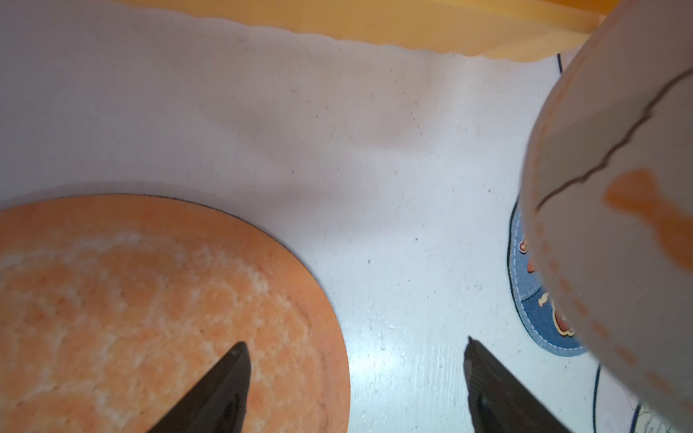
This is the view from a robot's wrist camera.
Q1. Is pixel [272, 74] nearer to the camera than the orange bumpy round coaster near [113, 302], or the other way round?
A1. The orange bumpy round coaster near [113, 302].

